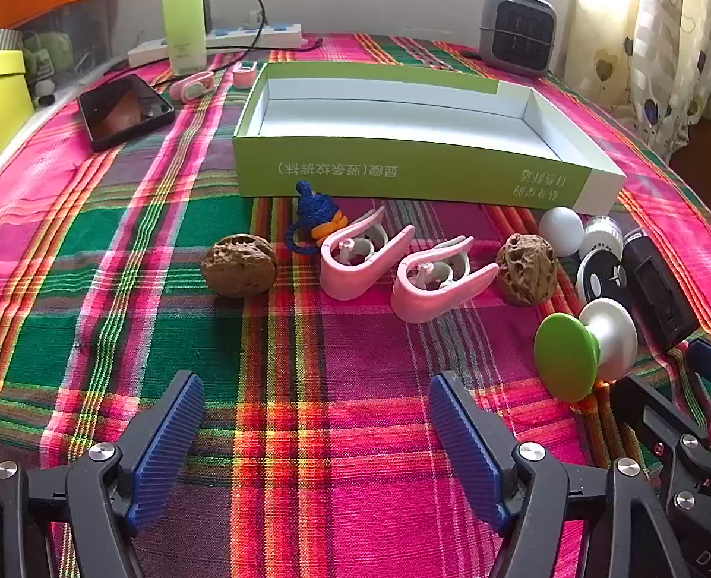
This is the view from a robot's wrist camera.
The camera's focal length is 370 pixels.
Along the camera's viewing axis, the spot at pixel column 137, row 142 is 22.2 cm out.
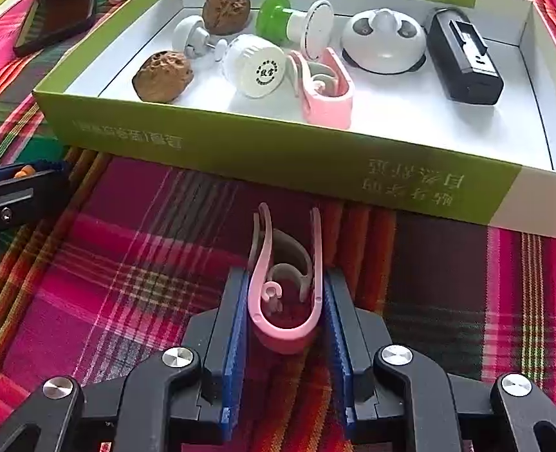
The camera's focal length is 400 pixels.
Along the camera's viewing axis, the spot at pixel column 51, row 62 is 23.3 cm out.
